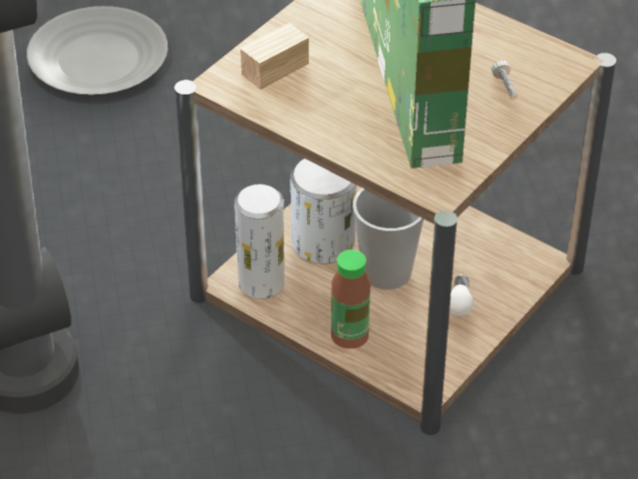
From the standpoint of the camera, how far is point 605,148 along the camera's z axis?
2182mm

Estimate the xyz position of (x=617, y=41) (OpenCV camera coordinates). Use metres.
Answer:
(0.399, -0.264, 2.335)

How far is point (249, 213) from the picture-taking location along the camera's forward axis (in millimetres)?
1882

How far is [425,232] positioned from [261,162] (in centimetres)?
24.0

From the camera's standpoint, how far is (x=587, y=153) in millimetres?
1895

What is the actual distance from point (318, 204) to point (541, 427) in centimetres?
34.7

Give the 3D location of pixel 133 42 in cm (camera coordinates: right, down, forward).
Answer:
(-24.7, -26.2, 232.2)

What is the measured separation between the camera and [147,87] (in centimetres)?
226.4

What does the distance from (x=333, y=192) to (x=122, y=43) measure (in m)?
0.516

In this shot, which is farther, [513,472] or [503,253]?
[503,253]

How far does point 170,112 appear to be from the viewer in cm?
222.9

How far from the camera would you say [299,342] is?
1.928 m

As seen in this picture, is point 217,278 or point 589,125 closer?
point 589,125

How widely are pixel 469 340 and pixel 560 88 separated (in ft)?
1.033

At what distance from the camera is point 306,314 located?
195.8 cm

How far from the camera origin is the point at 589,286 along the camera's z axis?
6.599 feet

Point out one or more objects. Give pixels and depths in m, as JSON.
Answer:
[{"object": "cup", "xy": [386, 239], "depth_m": 1.916}, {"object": "bottle", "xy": [350, 301], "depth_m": 1.869}]

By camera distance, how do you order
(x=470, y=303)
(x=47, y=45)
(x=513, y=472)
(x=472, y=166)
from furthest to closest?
(x=47, y=45), (x=470, y=303), (x=513, y=472), (x=472, y=166)
